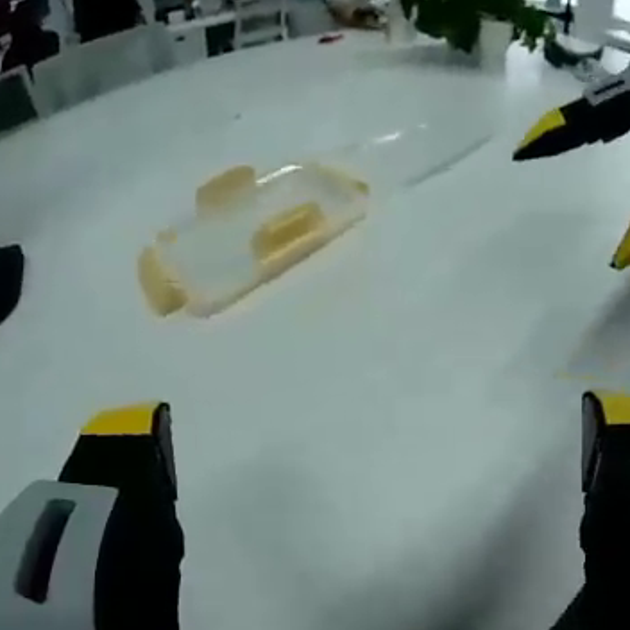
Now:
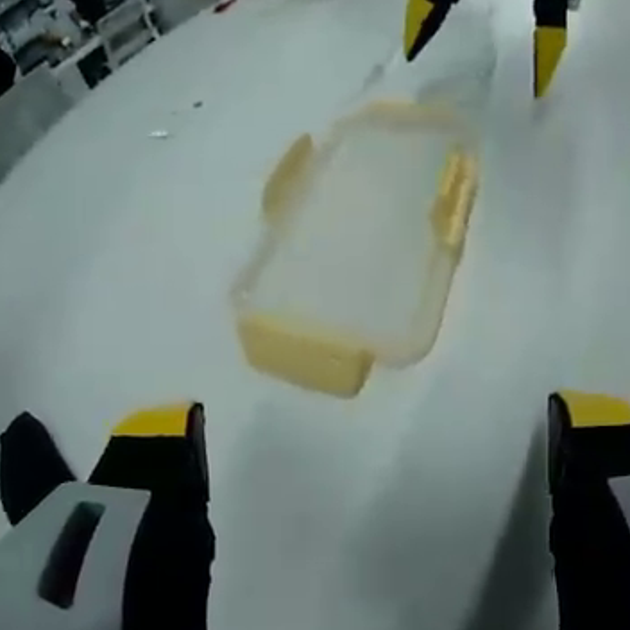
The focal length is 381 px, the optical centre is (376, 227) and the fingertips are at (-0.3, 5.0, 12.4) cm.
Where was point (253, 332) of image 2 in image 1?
[146, 259]
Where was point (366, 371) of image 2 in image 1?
[176, 306]
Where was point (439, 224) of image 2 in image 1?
[259, 250]
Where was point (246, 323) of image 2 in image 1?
[146, 255]
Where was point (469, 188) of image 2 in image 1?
[311, 241]
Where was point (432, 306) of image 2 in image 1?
[233, 295]
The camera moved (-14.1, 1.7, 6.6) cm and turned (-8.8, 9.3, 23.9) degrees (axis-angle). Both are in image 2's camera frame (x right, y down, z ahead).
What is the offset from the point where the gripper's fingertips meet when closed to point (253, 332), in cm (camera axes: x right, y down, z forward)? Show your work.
Match in image 1: (146, 259)
Lens distortion: too large to triangulate
Depth by eye ≈ 16.6 cm
Right of the camera ≈ -5.7 cm
Down from the camera ≈ 4.9 cm
From the fingertips = (right, down, depth) - fingertips = (-5.7, 4.9, 16.6) - (-0.3, 5.0, 12.4) = (-5.4, -0.1, 4.2) cm
Between the fingers? no
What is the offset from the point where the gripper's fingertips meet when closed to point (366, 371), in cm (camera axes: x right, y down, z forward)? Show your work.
Match in image 1: (176, 306)
Lens distortion: too large to triangulate
Depth by eye ≈ 15.3 cm
Right of the camera ≈ -0.4 cm
Down from the camera ≈ 6.1 cm
From the fingertips = (right, down, depth) - fingertips = (-0.4, 6.1, 15.3) - (-0.3, 5.0, 12.4) = (-0.1, 1.1, 2.9) cm
Between the fingers? no
